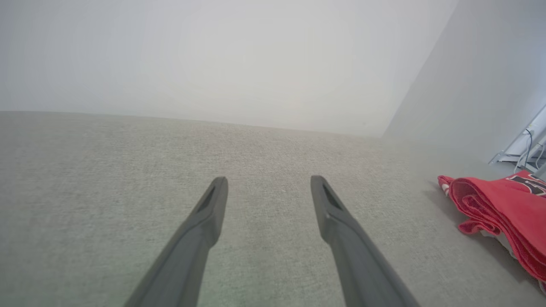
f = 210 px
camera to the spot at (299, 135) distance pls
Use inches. 13.9 in
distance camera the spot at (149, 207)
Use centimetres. 17.2 cm
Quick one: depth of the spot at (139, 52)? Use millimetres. 424 mm
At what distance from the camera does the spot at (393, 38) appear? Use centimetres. 55.0 cm
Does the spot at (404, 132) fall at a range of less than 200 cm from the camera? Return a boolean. true
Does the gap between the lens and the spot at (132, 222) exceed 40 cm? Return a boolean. false
